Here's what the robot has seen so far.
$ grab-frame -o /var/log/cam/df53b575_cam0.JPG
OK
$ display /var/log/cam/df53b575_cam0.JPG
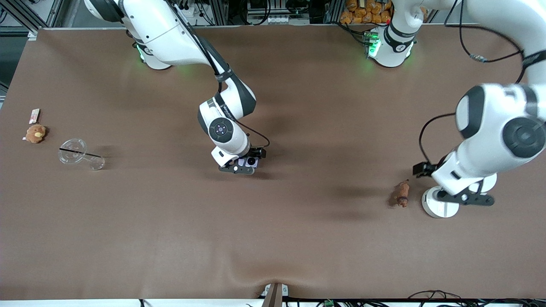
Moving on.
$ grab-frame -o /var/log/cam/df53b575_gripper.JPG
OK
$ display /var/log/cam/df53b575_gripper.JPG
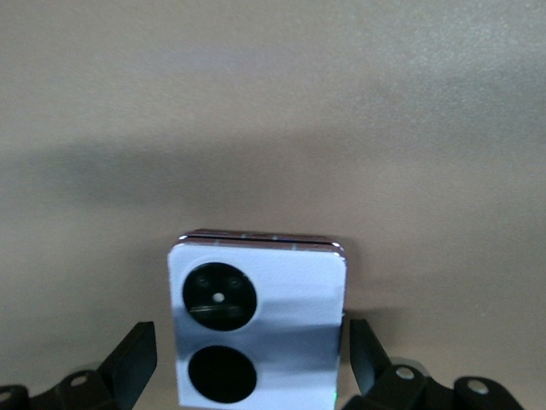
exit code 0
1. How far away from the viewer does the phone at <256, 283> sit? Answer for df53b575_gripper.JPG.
131 mm
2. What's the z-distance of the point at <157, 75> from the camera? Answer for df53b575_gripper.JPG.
131 mm
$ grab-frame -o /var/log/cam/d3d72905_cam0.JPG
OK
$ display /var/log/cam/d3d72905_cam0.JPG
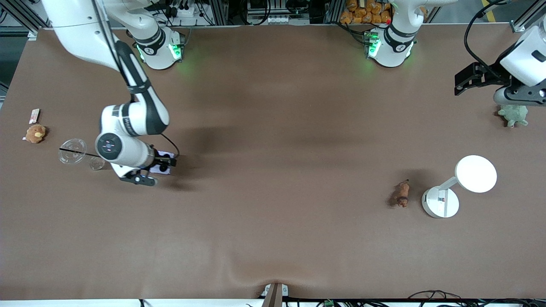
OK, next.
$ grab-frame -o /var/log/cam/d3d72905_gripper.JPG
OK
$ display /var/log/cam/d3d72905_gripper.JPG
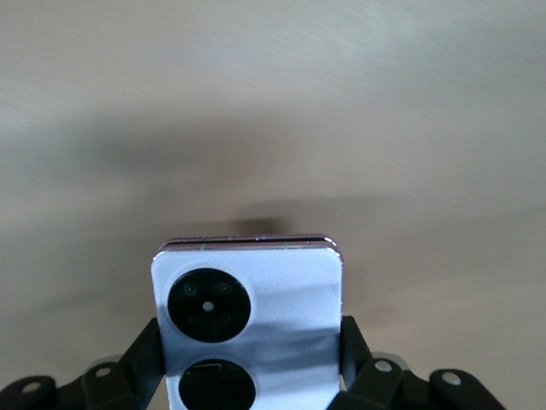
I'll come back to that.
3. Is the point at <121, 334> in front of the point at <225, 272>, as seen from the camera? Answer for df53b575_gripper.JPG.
nope
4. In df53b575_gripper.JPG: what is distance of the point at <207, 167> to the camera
139 mm
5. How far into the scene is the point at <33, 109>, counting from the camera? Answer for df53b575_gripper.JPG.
139 mm
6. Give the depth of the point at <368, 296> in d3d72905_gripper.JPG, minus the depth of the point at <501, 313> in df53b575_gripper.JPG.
54 mm
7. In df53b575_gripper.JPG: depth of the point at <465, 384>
97 mm
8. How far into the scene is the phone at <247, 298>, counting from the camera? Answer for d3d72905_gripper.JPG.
127 mm
